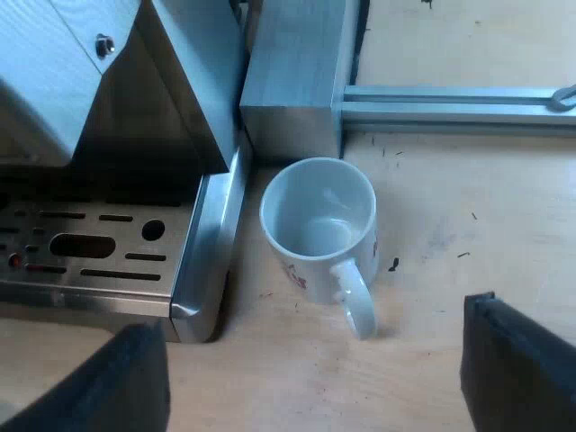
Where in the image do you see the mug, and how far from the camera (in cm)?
(317, 216), 45.6 cm

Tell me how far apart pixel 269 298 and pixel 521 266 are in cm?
20.1

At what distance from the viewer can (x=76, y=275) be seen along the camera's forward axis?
0.43 meters

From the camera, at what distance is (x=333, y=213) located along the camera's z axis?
1.484 feet

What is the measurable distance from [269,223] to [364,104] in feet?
0.54

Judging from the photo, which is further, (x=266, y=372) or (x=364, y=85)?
(x=364, y=85)

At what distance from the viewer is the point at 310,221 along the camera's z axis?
1.502 ft

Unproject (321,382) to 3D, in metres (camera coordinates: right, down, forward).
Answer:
(0.019, 0.119, 0.417)

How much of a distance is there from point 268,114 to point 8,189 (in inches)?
9.19

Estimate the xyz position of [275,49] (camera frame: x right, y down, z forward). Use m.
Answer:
(-0.017, -0.150, 0.467)

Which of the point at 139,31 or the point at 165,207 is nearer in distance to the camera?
the point at 139,31

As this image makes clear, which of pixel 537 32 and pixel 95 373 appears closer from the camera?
pixel 95 373

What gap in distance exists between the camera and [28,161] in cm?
25.4

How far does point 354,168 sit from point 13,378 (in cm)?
32.9

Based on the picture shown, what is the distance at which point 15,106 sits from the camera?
225 mm

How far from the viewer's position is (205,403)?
42.4 centimetres

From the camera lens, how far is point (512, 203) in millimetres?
456

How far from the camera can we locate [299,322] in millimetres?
440
